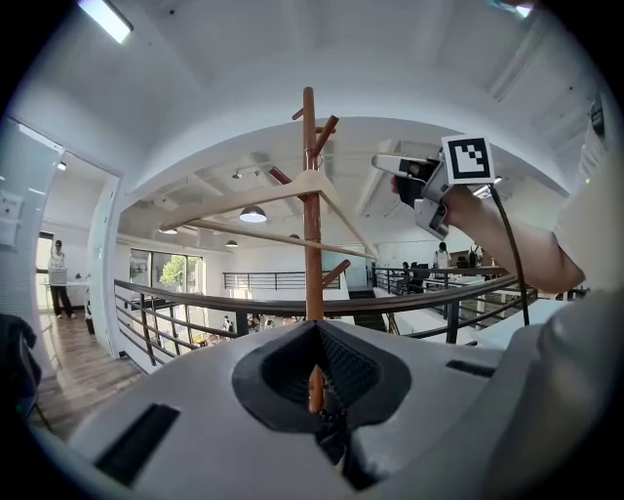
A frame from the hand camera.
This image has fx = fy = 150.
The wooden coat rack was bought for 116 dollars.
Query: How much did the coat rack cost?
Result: The coat rack cost 116 dollars.
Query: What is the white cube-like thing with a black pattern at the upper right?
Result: It is a block with a black-and-white square marker printed on it, attached to a device at the person's hand.
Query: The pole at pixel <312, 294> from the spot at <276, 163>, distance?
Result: 3.47 m
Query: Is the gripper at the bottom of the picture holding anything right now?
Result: No, its black jaws don't appear to be gripping anything.
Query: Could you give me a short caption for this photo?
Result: A wrist-camera view of a wooden clothes hanger on a coat rack in a bright, white-walled building with an upper-level railing.
